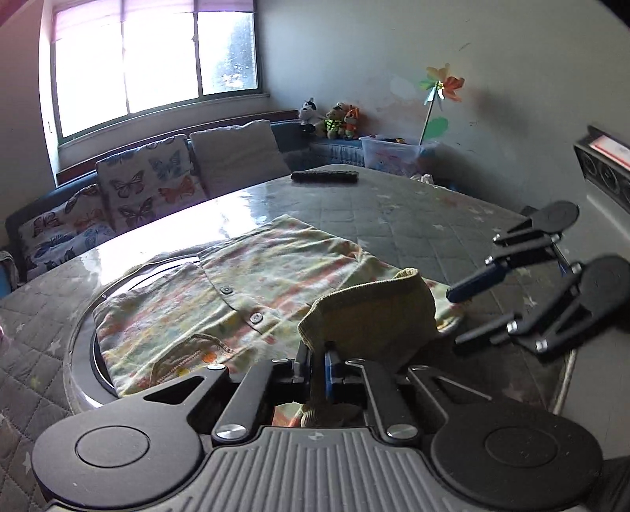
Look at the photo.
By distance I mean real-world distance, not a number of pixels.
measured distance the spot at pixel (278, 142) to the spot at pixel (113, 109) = 156.6 cm.
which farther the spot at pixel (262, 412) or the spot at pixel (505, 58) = The spot at pixel (505, 58).
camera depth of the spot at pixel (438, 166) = 165.3 cm.
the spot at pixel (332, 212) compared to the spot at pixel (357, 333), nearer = The spot at pixel (357, 333).
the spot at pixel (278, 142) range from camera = 201.8 cm.
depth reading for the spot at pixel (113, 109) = 177.8 cm.
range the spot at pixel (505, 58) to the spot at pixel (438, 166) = 84.5 cm.
